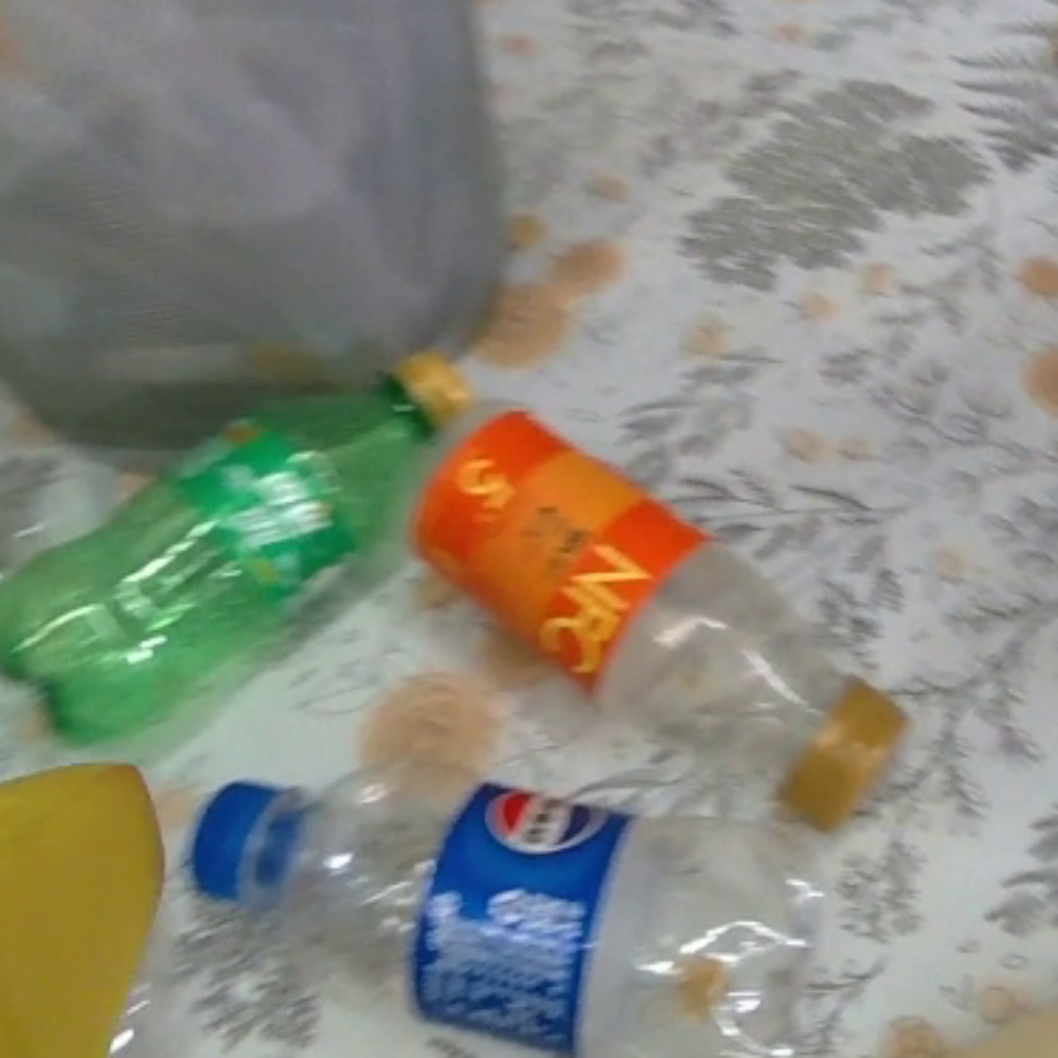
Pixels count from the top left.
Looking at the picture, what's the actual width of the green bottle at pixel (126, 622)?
roughly 5.7 centimeters

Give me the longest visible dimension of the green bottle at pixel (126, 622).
Approximately 15.3 centimeters.

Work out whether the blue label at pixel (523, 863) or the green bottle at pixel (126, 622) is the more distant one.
Looks like the green bottle.

